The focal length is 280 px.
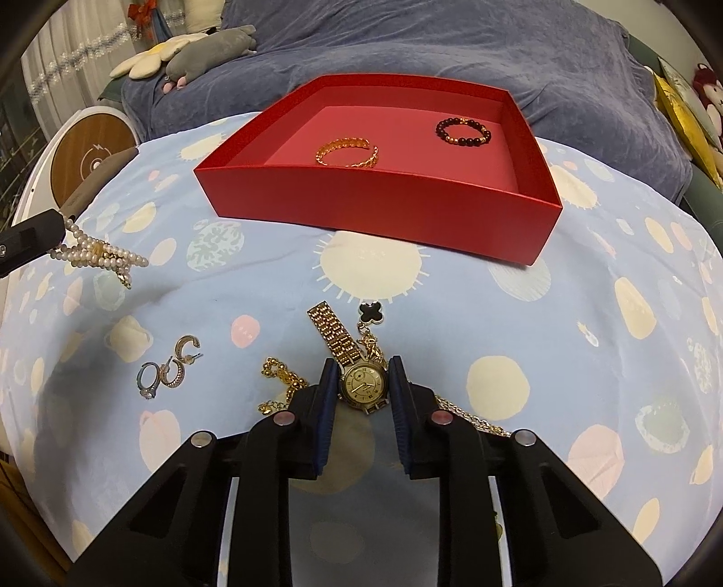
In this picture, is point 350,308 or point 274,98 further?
point 274,98

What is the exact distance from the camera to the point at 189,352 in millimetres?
138

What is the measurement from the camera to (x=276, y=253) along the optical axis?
0.173 metres

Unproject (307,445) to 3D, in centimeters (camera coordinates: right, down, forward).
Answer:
(-1.6, 4.4, 7.1)

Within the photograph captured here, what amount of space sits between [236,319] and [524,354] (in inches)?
6.36

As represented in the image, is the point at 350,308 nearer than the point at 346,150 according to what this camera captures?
Yes

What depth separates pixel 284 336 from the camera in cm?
14.2

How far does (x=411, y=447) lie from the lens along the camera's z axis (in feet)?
0.228

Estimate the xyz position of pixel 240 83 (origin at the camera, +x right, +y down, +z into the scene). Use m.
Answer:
(-0.384, -0.666, 0.633)

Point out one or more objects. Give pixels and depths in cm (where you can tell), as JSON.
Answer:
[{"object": "black clover pendant", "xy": [372, 314], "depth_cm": 14.5}, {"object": "red tray", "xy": [383, 212], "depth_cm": 15.6}, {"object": "gold watch", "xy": [363, 384], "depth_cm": 11.9}, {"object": "pearl strand", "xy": [96, 255]}, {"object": "dark bead bracelet", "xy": [463, 131]}, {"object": "gold bangle", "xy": [347, 152]}]

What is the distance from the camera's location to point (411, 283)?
0.510ft

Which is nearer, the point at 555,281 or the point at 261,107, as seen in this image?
the point at 555,281

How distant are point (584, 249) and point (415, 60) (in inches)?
27.53

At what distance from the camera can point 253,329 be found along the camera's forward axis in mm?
145

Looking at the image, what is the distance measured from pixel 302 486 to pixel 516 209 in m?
0.168

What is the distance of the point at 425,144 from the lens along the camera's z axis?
238 millimetres

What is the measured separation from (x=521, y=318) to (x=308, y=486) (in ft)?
0.458

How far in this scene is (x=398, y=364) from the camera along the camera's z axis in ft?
0.372
